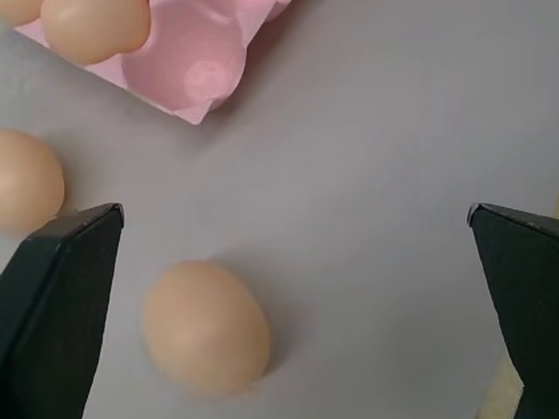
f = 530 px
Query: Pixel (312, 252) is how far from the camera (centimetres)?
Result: 20.0 cm.
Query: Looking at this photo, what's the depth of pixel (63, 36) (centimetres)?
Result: 20.3 cm.
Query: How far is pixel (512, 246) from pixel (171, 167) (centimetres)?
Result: 15.7 cm.
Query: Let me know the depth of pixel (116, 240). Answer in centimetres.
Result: 9.7 cm.
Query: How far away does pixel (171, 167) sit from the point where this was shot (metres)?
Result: 0.222 m.
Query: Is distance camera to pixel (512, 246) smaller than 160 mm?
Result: Yes.
